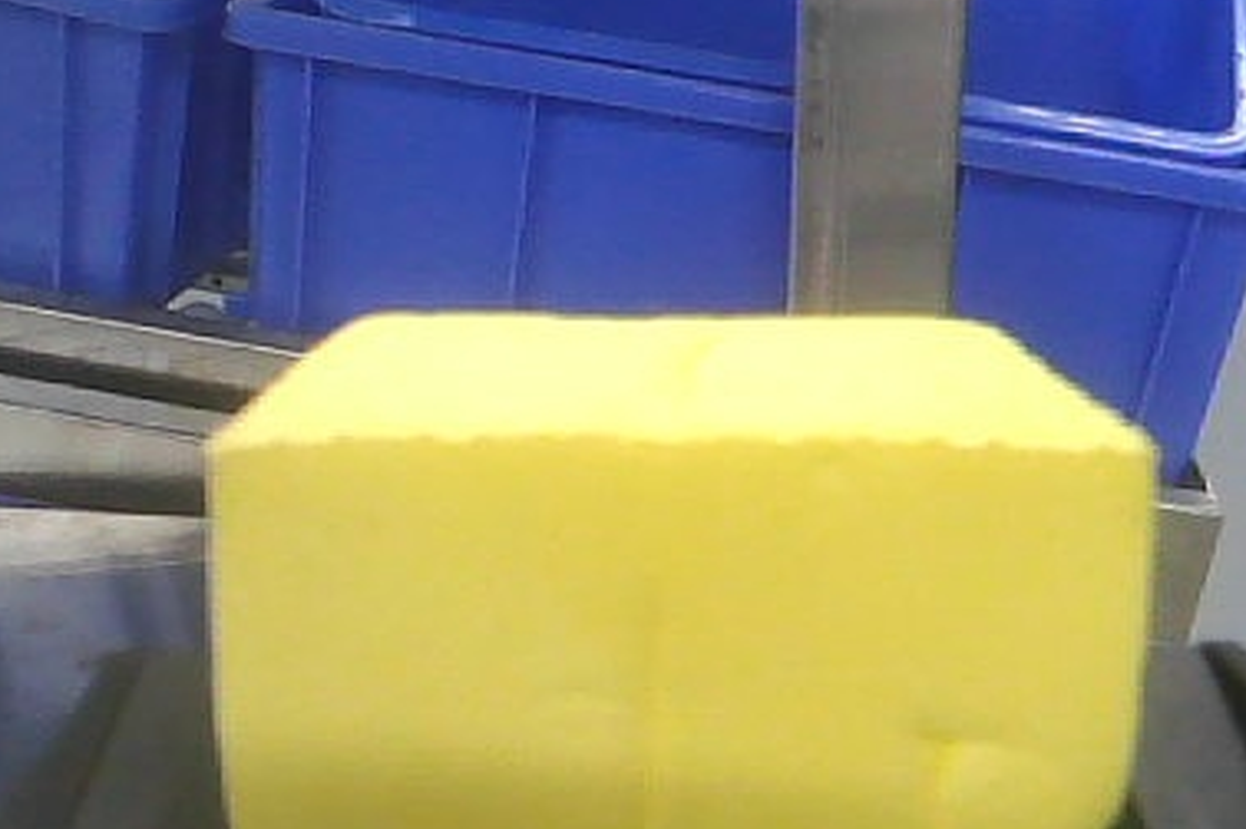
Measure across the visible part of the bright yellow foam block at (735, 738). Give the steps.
Actual size ≈ 5.1 cm
Endpoints: (219, 738), (1135, 738)
Size in the image = 1135 − 219 = 916 px
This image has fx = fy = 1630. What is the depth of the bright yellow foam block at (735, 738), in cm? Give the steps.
Depth = focal length × actual size ÷ size in the image = 1630 × 5.1 ÷ 916 = 9.1 cm
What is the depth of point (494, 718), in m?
0.09
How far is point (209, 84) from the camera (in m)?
0.76
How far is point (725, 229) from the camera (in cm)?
73.4
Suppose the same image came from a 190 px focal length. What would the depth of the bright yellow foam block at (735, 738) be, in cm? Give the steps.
Depth = focal length × actual size ÷ size in the image = 190 × 5.1 ÷ 916 = 1.1 cm
